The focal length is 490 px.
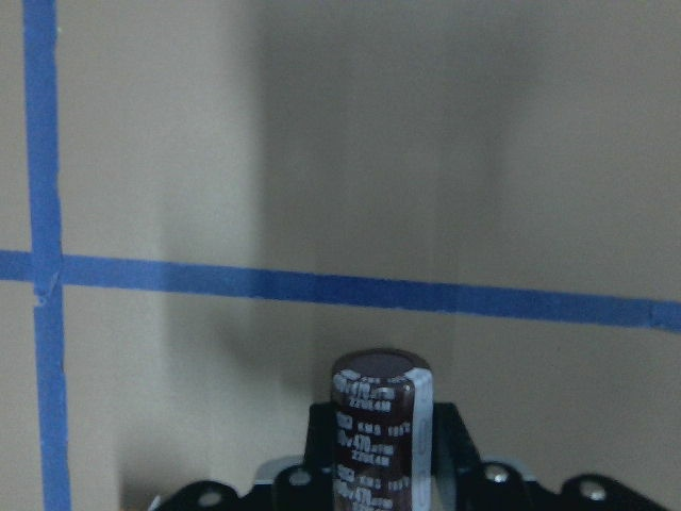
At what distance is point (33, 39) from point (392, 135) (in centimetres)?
11.4

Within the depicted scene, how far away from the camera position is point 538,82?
0.149m

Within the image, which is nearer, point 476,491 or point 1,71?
point 476,491

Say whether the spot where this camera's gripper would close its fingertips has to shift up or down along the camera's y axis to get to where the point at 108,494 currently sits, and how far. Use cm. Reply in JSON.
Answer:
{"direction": "down", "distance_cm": 2.7}

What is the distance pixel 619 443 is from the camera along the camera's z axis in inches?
6.62

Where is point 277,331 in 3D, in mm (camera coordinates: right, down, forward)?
(-23, 26, 164)

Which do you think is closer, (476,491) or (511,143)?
(476,491)

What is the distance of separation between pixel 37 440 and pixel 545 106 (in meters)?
0.203

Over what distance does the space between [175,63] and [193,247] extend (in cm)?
5.7

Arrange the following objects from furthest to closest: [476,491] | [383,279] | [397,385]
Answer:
1. [383,279]
2. [397,385]
3. [476,491]

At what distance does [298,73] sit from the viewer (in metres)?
0.150

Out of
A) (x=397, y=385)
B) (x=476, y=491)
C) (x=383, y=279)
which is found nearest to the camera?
(x=476, y=491)

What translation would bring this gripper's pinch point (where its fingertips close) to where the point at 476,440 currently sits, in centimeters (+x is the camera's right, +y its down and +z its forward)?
(3.3, 0.5, 0.8)

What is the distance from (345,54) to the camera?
0.488 ft

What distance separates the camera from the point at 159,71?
5.93 inches

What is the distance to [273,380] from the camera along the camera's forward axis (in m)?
0.166

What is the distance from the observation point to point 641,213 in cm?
15.5

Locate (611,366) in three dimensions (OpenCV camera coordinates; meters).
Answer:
(0.089, 0.037, 0.164)

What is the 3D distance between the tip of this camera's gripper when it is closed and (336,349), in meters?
0.031

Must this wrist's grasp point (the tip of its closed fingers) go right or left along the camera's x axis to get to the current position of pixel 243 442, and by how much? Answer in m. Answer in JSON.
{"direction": "left", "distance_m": 0.047}

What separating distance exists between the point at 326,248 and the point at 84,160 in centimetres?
8.1

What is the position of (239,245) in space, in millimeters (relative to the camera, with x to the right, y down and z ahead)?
(-34, -3, 159)

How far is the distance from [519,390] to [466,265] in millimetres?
47

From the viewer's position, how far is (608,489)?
0.103 metres

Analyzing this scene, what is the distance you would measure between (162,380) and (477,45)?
0.486 ft

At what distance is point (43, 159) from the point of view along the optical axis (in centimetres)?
15.5

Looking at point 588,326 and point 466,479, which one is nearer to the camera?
point 466,479
